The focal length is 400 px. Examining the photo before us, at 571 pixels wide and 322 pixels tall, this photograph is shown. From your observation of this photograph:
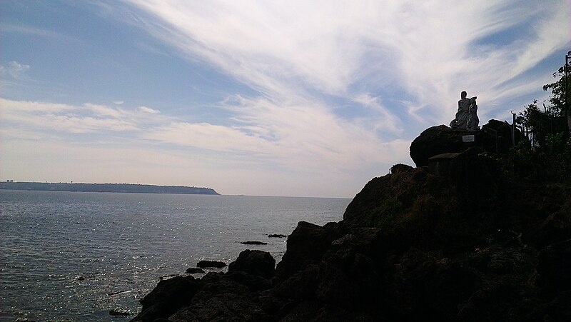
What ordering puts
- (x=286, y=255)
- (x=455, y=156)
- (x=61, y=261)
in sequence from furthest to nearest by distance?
(x=61, y=261)
(x=455, y=156)
(x=286, y=255)

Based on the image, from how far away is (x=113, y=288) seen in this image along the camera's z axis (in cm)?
2497

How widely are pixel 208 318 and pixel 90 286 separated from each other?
1451cm

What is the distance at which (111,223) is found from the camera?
74.4 meters

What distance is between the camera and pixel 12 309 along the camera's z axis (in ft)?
66.2

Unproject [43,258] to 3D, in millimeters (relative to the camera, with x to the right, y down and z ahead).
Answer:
(-21154, 8499, 34969)

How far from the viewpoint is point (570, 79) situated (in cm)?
2664

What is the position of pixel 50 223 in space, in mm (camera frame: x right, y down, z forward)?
(-41845, 11049, 71062)

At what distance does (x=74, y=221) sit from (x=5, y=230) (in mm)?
22060

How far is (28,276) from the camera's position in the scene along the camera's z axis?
27422 mm

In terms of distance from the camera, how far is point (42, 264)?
31.9 m

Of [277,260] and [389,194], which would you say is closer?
[389,194]

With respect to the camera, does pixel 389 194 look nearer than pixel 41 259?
Yes

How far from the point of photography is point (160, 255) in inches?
1502

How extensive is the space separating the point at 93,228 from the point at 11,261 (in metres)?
32.3

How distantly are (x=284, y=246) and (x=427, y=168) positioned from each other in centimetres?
2484

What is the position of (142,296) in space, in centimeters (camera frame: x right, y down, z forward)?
(-815, 772, 2275)

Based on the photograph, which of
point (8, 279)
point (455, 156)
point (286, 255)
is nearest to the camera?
point (286, 255)

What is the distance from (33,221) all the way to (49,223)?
4269 mm

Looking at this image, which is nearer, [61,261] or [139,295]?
[139,295]

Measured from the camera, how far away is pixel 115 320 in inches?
738

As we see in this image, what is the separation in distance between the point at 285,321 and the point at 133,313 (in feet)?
33.6

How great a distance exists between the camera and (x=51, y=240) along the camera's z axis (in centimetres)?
4681
